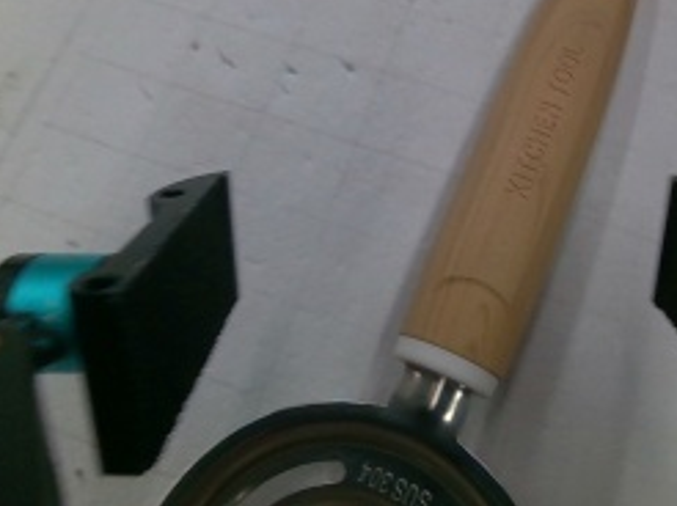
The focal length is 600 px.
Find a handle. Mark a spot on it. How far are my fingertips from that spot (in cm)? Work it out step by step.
Where the fingertips would meet: at (439, 218), depth: about 11.4 cm
Handle: at (488, 268), depth: about 11.2 cm
Ahead = object depth - fingertip depth = 11.2 - 11.4 = -0.2 cm
Right of the fingertips: about 0.9 cm
Down from the fingertips: about 0.9 cm
Total distance = sqrt(ahead^2 + right^2 + down^2) = sqrt((-0.2)^2 + 0.9^2 + 0.9^2) = 1.3 cm
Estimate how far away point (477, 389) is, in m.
0.107
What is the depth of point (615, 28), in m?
0.135
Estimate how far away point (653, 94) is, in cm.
14.6
